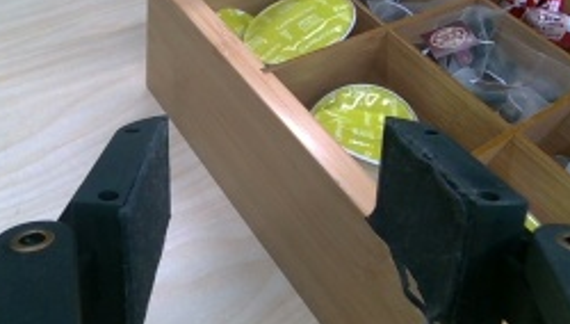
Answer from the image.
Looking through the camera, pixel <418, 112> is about 0.229 m away.
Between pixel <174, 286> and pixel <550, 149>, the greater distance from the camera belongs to pixel <550, 149>.
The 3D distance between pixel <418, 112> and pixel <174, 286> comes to 0.132 m.
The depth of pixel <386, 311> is 0.171 m.
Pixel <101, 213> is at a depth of 0.070 m.
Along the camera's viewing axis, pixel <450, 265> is 0.081 m out.
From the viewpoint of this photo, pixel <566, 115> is 0.234 m away.
